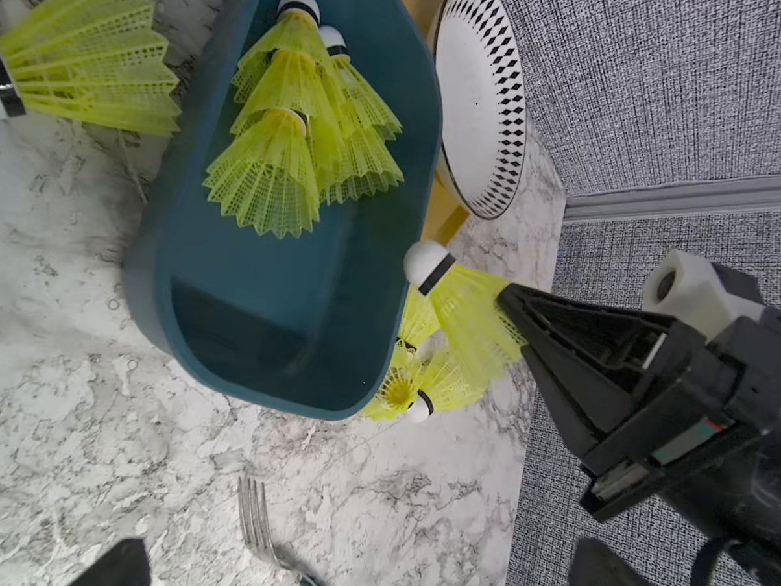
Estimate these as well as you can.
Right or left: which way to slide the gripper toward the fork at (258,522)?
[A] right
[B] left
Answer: [B] left
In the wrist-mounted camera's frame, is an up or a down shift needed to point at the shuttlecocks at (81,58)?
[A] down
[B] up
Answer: [B] up
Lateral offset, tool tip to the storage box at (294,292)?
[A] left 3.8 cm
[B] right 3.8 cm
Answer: [A] left 3.8 cm
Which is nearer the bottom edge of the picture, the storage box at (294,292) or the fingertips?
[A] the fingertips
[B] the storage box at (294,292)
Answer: [A] the fingertips
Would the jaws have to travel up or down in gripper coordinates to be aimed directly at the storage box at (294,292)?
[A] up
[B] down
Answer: [B] down
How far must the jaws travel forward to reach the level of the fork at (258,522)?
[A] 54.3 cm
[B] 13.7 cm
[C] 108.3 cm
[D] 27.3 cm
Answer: [B] 13.7 cm
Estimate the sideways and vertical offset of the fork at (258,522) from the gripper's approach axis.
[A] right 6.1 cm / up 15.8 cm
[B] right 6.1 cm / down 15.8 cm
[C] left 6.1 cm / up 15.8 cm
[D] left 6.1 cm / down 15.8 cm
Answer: [D] left 6.1 cm / down 15.8 cm
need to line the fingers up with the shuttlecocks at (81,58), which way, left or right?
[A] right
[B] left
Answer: [B] left
